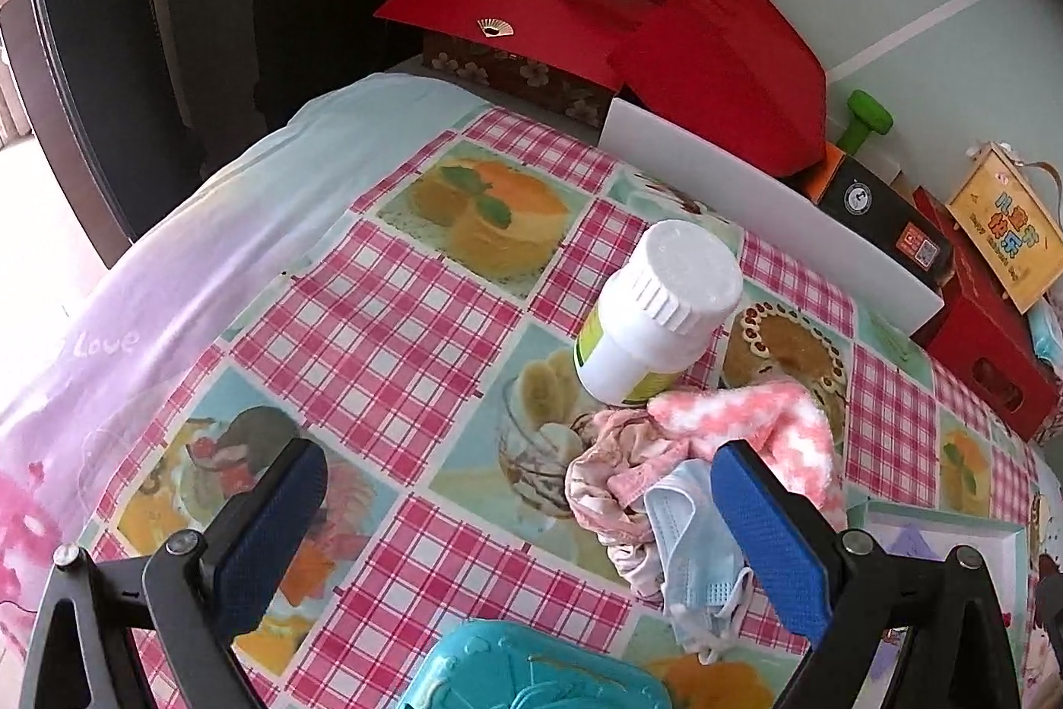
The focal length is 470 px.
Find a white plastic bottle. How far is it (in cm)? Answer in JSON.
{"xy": [651, 325], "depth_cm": 18.8}
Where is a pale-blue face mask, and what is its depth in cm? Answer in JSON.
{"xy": [706, 589], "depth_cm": 17.8}
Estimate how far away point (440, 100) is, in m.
0.386
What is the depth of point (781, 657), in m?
0.171
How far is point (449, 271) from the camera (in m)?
0.280
